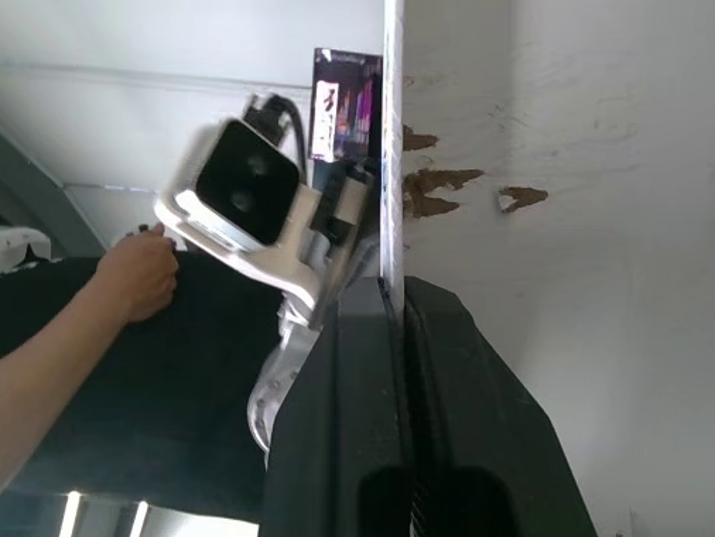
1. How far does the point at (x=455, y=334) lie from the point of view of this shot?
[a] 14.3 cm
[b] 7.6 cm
b
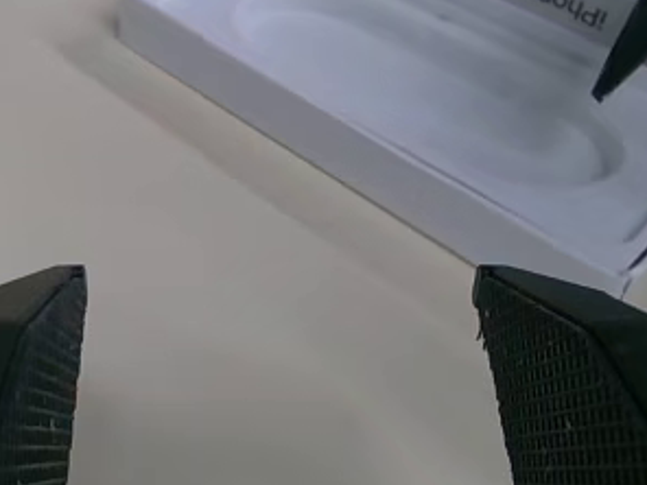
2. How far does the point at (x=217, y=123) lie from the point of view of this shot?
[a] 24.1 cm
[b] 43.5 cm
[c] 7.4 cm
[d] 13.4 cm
a
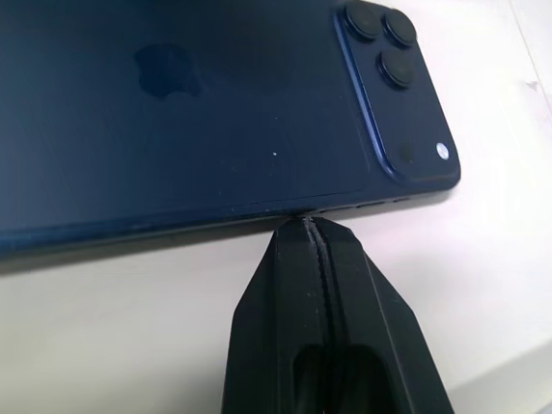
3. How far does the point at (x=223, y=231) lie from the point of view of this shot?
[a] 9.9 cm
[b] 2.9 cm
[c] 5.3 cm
a
